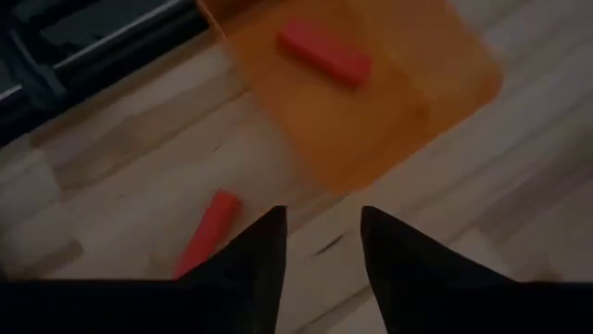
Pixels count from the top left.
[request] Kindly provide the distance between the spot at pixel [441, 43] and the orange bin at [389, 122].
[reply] The vector from the spot at pixel [441, 43] to the orange bin at [389, 122] has a length of 7.5 centimetres.
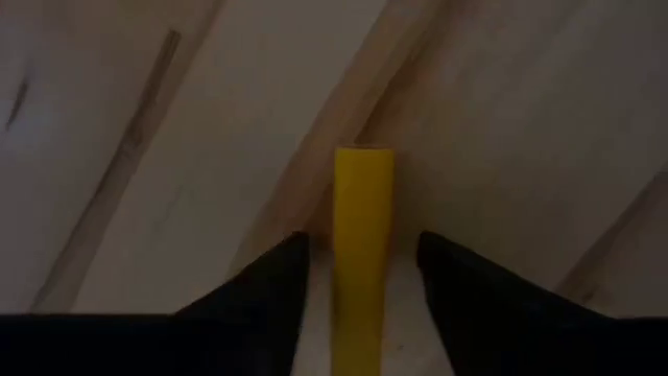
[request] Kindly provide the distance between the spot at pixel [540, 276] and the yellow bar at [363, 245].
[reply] The vector from the spot at pixel [540, 276] to the yellow bar at [363, 245] has a length of 5.7 centimetres.
